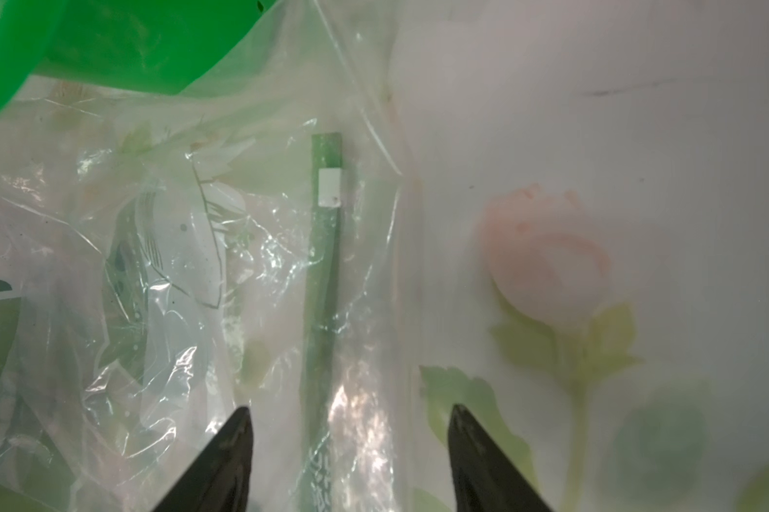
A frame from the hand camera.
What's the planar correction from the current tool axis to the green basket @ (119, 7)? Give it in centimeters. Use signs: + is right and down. -6.9, -10.0
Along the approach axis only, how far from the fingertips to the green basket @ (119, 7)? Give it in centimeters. 5.2
